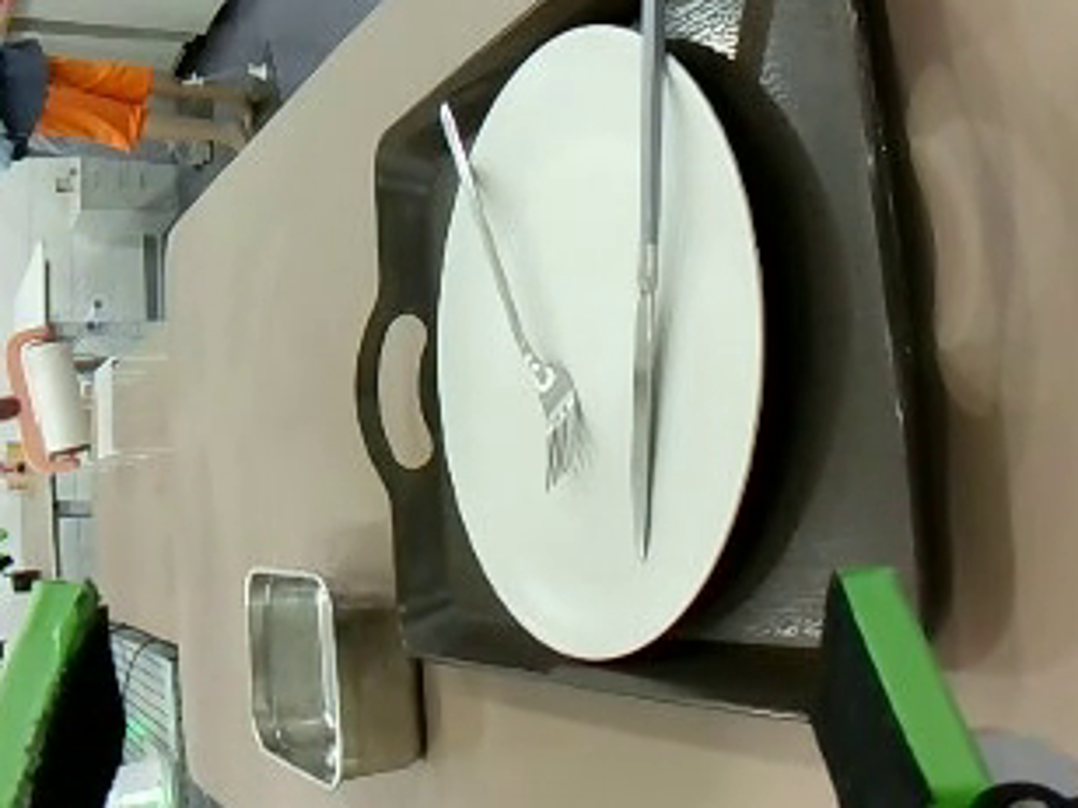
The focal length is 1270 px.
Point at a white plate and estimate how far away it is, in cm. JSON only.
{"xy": [554, 145], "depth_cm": 55.1}
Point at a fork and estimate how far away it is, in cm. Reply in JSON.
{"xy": [554, 390], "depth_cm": 54.6}
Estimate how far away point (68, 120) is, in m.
3.454
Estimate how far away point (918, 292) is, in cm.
37.8
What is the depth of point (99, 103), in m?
3.462
